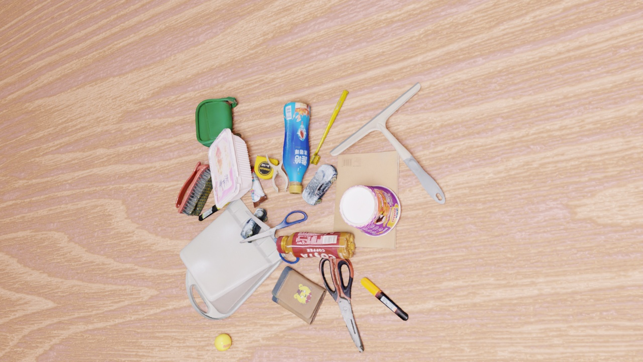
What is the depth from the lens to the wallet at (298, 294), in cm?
104.7
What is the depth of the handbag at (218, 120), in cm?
123.5
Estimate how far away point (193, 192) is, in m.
1.202
